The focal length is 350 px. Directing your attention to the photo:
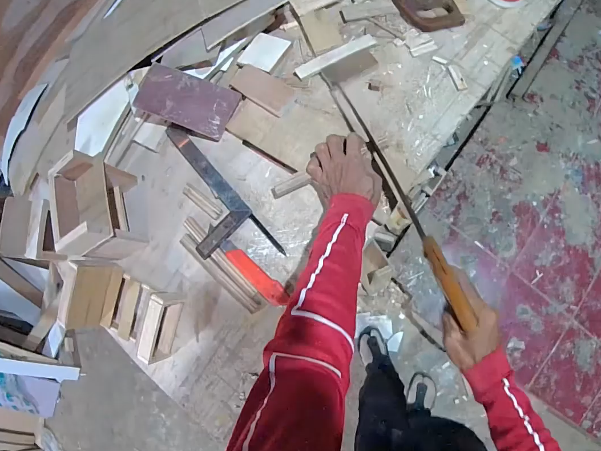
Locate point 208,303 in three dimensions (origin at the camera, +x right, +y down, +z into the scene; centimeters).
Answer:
(-16.4, 13.0, 59.0)

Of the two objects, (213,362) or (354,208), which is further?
(213,362)

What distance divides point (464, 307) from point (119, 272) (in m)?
0.58

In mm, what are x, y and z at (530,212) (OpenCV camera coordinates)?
(777, -64, 1017)

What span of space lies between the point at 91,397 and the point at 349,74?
181.9 centimetres

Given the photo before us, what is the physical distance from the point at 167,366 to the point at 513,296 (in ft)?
3.44

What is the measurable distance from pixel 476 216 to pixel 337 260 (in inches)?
32.98

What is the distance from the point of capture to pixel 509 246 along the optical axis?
102.0 centimetres

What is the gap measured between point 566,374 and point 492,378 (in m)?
0.94

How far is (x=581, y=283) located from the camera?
93.0 centimetres

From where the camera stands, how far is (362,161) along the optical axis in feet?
1.64

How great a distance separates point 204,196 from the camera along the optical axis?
1.994 feet

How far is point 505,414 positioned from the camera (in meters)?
0.32

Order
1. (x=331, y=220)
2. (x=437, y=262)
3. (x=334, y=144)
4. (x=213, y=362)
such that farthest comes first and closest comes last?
(x=213, y=362) → (x=334, y=144) → (x=331, y=220) → (x=437, y=262)

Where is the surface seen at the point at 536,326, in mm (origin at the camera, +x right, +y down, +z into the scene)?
(787, 327, 950)

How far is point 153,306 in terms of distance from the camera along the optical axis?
1.729ft

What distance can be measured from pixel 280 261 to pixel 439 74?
0.43 meters

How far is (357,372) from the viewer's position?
1159 millimetres

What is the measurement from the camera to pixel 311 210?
1.864ft

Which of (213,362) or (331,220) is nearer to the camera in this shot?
(331,220)

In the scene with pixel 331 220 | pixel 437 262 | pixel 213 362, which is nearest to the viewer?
pixel 437 262

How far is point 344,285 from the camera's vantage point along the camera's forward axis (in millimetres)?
409
